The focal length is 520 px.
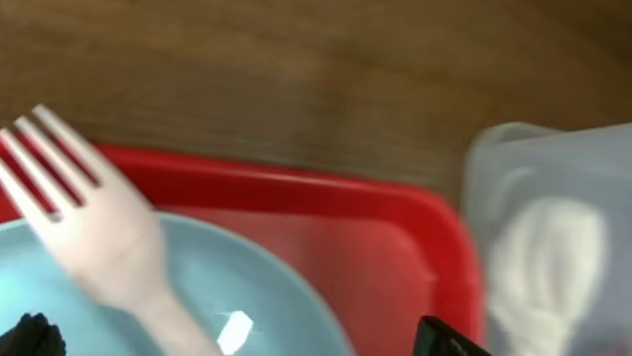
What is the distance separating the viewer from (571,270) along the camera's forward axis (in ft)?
0.725

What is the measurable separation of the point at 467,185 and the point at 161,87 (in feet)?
0.488

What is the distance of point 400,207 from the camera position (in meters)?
0.209

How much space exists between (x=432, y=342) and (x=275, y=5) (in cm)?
13.5

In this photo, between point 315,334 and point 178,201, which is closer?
point 178,201

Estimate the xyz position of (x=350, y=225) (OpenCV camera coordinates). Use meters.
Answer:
(0.012, 0.018, 0.204)

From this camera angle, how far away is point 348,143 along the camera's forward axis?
0.207 meters

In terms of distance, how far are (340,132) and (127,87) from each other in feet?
0.281

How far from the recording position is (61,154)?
120 mm

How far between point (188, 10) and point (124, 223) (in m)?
0.078

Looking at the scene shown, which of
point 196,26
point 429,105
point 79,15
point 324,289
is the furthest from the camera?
point 429,105

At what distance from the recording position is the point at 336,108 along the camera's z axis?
20.4cm

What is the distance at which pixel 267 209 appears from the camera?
17.8 cm

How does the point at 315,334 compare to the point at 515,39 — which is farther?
the point at 515,39

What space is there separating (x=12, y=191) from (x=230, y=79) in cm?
8.4

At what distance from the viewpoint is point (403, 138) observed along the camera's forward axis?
0.744ft

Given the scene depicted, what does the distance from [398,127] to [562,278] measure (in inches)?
3.43

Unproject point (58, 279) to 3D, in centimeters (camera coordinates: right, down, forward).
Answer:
(-6.9, 2.8, 13.2)

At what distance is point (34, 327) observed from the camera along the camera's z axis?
8.1cm

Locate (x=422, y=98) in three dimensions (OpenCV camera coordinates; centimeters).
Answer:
(4.5, -3.5, 23.5)

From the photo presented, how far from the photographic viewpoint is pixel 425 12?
23.8 cm

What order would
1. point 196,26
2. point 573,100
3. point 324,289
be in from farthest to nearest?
point 573,100, point 324,289, point 196,26

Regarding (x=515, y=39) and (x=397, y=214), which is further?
(x=515, y=39)
